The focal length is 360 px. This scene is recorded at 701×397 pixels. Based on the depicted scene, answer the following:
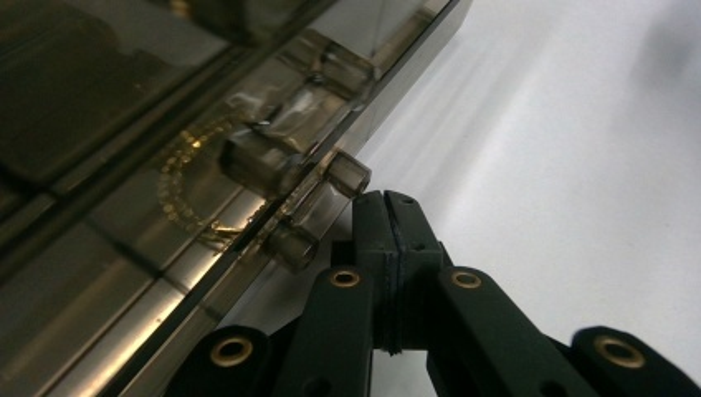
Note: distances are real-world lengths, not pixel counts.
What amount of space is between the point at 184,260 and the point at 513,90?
0.14 meters

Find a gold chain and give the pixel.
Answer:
[185, 187]

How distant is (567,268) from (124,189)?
131mm

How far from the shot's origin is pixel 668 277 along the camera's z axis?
0.414ft

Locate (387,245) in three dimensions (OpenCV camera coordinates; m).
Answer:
(0.008, 0.010, 0.074)

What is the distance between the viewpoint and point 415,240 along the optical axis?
76mm

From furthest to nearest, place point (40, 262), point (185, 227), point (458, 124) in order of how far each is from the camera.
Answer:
point (458, 124) > point (185, 227) > point (40, 262)

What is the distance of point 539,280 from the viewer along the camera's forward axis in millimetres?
118

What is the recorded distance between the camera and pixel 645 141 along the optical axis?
152mm

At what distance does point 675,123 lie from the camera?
0.16 m

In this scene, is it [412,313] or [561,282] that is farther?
[561,282]

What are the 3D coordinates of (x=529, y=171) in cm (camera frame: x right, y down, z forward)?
(6.9, -1.1, 13.7)

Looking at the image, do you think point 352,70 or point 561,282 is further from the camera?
point 561,282

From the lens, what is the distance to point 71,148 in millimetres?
36

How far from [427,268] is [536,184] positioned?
0.09 metres

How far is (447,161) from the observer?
0.436 ft

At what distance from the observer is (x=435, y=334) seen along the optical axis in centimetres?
6.9
